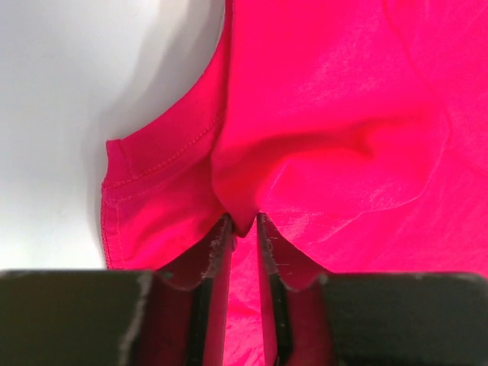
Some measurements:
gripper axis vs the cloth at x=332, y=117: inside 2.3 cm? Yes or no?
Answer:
No.
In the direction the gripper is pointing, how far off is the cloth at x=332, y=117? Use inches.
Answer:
It's 2.2 in.
